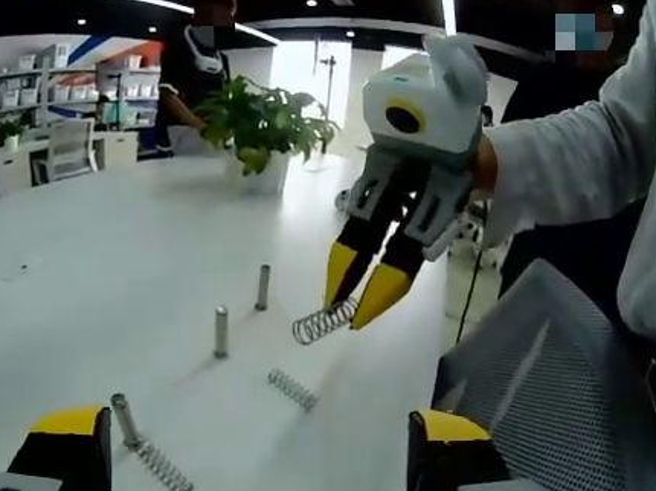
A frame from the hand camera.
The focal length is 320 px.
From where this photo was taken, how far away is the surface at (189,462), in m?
0.182 metres
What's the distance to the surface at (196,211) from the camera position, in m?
0.691 metres
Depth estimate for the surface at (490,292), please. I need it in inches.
97.6 inches
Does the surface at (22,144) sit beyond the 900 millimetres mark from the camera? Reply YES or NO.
YES
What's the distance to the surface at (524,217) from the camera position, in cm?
27.2 centimetres
